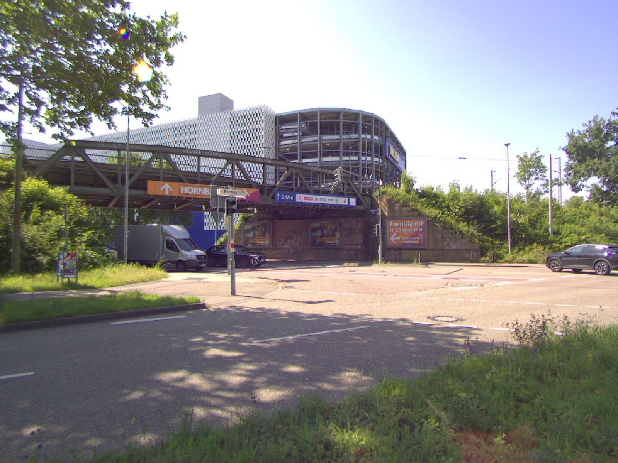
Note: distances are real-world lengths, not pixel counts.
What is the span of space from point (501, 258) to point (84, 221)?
32.5 meters

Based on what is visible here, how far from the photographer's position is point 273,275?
63.9 ft

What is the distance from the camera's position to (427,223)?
119 ft

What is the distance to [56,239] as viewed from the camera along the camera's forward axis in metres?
18.3

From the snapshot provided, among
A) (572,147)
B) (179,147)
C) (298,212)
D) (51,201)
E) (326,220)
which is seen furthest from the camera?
(572,147)

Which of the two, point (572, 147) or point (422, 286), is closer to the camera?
point (422, 286)

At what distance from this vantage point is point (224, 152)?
31.3 m

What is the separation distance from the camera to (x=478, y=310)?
896cm

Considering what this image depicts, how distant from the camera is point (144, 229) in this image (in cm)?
2491

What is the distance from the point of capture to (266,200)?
33.1 metres

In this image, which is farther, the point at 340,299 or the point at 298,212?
the point at 298,212

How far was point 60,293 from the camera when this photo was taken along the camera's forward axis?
10507 millimetres

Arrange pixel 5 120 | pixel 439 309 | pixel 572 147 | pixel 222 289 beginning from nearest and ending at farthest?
1. pixel 439 309
2. pixel 5 120
3. pixel 222 289
4. pixel 572 147

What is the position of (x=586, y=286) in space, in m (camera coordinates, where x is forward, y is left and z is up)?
(14.13, -10.09, -1.93)

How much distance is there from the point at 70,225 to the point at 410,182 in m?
31.4

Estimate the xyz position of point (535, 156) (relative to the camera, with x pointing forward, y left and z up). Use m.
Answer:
(44.25, -25.80, 8.28)

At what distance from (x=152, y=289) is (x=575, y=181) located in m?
58.6

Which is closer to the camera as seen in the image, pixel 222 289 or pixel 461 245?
pixel 222 289

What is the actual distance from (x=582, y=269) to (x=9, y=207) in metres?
31.6

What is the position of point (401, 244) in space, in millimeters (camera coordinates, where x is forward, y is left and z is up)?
(37192, -8930, -1234)

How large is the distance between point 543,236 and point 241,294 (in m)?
34.0

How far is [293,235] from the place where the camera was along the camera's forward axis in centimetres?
4172

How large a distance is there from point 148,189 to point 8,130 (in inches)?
719
